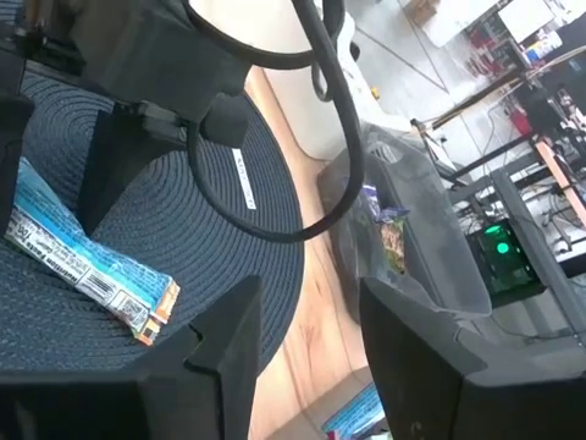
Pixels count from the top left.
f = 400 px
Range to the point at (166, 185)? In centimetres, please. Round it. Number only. 29
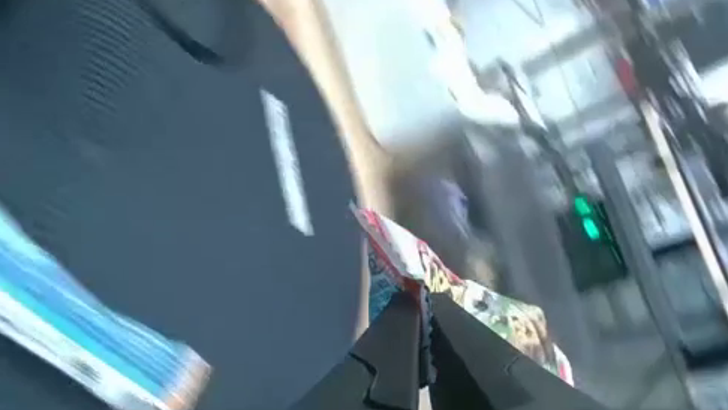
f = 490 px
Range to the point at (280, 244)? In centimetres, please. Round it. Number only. 29
